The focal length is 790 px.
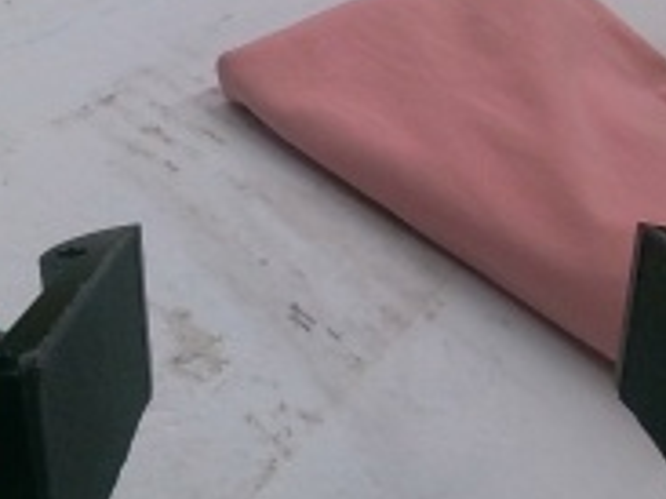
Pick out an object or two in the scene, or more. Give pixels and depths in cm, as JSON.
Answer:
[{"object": "cloth", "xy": [529, 125], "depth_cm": 26.1}]

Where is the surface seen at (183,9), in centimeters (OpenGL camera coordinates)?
(-6.0, 9.5, -31.6)

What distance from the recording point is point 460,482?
0.19m

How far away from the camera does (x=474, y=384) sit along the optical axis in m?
0.21

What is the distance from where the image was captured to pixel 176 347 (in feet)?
0.63

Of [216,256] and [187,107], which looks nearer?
[216,256]

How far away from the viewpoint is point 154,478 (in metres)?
0.17

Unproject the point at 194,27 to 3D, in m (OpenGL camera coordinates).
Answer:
(-0.054, 0.086, -0.309)

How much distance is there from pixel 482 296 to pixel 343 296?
1.75 inches

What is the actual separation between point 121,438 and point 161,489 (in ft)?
0.24

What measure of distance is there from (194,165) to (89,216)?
4.1 centimetres

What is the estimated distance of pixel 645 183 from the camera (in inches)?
10.17

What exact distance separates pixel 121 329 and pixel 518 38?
23.6 cm

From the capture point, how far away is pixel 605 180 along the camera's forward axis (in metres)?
0.25

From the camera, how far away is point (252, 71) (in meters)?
0.26

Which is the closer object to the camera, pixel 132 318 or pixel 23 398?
pixel 23 398

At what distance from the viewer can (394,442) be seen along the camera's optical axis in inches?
7.45
